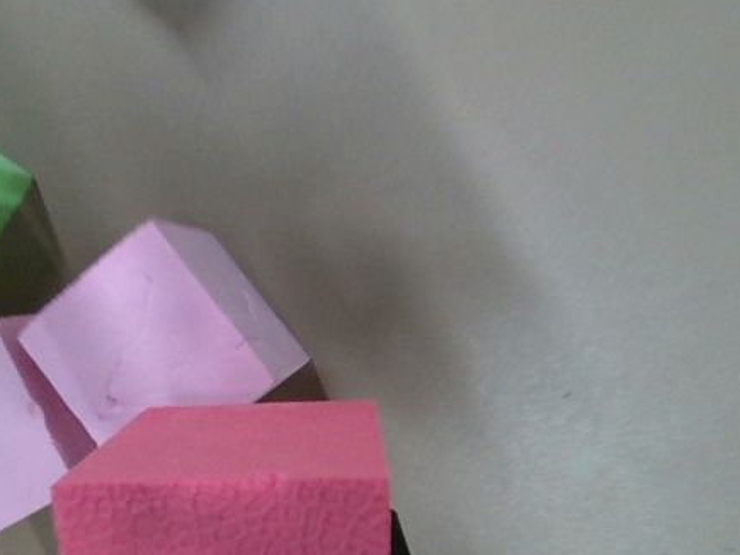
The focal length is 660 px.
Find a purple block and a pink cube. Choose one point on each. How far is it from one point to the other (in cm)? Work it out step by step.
Purple block: at (162, 326), depth: about 20.4 cm
Pink cube: at (223, 533), depth: about 11.5 cm
Gap in the image plane: about 4.3 cm
Depth gap = 20.4 - 11.5 = 8.9 cm
Distance = sqrt(gap in the image plane^2 + depth gap^2) = sqrt(4.3^2 + 8.9^2) = 9.9 cm
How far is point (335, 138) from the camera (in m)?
0.247
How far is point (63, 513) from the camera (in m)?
0.117
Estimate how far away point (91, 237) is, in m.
0.269
